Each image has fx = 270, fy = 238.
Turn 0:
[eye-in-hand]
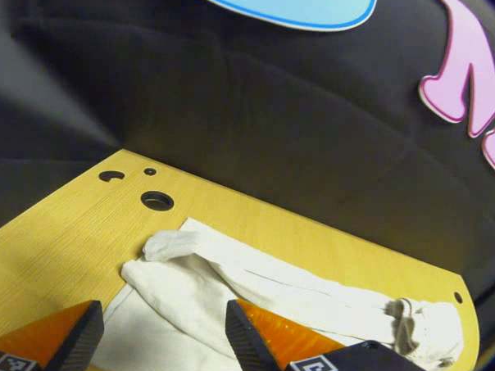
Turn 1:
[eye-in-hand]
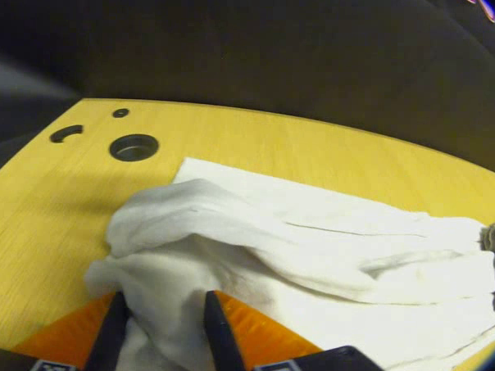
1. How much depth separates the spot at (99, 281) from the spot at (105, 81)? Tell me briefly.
by 17.1 centimeters
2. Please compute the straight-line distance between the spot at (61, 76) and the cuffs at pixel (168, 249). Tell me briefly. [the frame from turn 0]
Close to 40.7 centimeters.
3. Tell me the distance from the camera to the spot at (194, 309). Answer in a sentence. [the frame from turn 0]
I'd estimate 24.6 centimeters.
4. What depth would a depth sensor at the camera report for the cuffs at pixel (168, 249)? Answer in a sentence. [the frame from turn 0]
I'd say 27.9 centimeters.
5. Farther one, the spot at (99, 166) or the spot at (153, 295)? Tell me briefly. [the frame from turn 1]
The spot at (99, 166), I'd say.
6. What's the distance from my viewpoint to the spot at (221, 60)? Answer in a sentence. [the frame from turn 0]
The camera is 34.3 centimeters from the spot at (221, 60).
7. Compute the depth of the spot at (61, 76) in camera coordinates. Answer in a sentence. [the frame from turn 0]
I'd estimate 35.6 centimeters.
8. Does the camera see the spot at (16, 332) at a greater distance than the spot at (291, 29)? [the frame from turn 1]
Nope
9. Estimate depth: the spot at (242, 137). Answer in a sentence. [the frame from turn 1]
The depth is 31.0 centimeters.
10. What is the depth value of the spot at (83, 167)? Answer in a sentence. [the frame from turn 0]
It's roughly 49.1 centimeters from the lens.
